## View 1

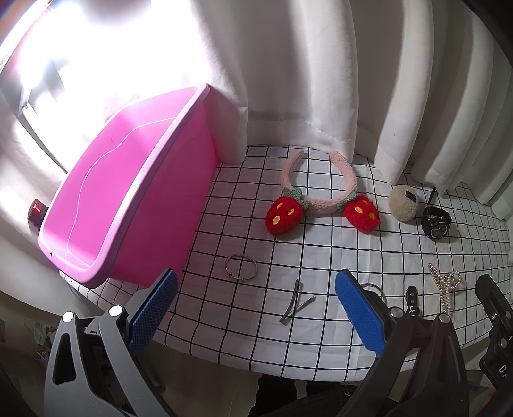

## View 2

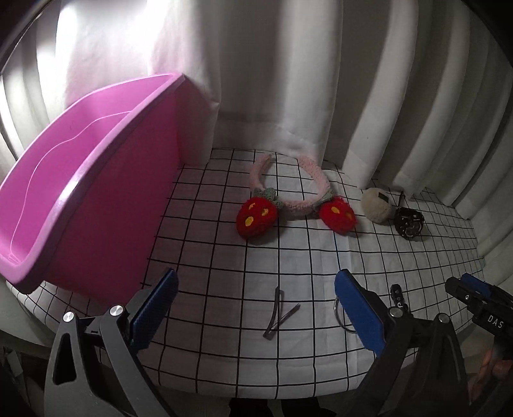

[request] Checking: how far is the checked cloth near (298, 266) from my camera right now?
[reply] 27.2cm
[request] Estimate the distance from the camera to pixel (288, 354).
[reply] 19.7cm
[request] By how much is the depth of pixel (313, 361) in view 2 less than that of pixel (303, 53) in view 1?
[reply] 5.3cm
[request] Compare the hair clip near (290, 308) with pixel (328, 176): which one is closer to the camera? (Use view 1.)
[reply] the hair clip near (290, 308)
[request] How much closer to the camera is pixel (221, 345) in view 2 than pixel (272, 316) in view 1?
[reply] 6.3cm
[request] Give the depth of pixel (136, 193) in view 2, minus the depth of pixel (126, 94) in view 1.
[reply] -11.3cm
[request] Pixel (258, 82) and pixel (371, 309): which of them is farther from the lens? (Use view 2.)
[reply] pixel (258, 82)
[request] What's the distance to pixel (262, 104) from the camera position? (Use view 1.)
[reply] 36.4cm
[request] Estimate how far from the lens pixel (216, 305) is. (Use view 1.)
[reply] 28.2cm
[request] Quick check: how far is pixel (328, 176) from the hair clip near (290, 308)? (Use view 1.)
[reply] 26.1cm
